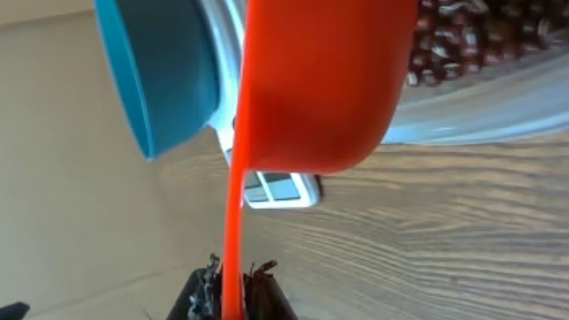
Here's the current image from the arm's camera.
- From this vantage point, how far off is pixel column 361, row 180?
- 0.338 m
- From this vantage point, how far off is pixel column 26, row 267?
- 1.093 m
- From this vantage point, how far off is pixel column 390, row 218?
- 0.321 m
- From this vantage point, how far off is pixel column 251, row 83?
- 0.094 m
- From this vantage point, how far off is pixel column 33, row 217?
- 1.096 m
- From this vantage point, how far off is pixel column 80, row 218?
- 1.136 m
